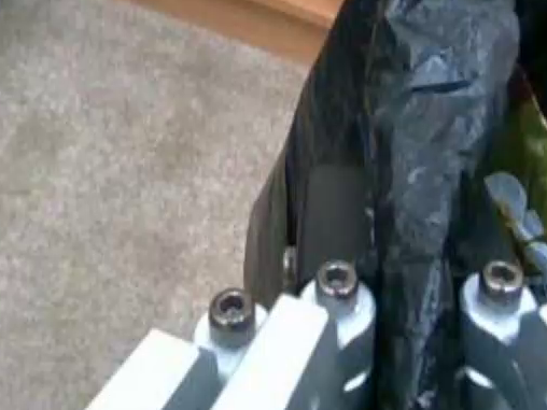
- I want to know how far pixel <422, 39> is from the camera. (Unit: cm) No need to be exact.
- roughly 11cm
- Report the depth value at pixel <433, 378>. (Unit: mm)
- roughly 86mm
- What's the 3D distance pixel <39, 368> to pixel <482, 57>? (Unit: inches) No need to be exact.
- roughly 16in
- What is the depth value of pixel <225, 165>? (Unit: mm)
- roughly 570mm
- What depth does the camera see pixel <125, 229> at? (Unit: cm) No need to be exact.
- roughly 50cm
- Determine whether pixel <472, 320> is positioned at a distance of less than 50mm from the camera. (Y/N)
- N
